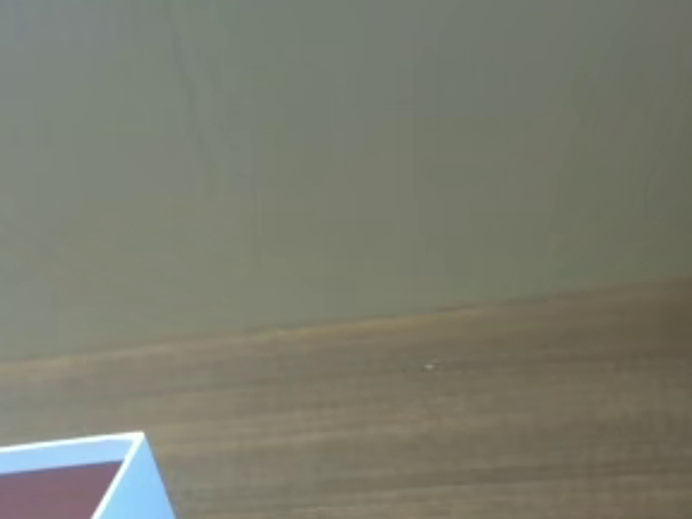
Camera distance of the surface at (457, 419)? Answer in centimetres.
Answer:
47.0 centimetres.
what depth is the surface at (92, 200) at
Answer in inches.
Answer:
25.0 inches.
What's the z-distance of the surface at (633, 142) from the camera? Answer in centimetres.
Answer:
55.7 centimetres.
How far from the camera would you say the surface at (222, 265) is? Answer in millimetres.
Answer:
640 millimetres.
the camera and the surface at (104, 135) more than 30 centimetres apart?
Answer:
Yes.
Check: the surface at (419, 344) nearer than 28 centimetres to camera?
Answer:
No.
